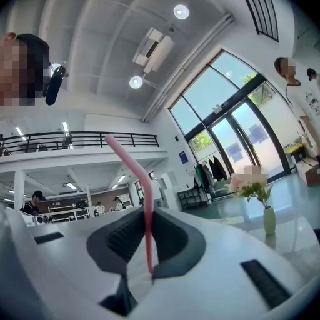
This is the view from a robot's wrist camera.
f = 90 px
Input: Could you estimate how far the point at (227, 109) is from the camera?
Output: 251 cm
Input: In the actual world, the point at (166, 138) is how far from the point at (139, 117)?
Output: 190 cm
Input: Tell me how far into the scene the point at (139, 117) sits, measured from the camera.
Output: 461 cm
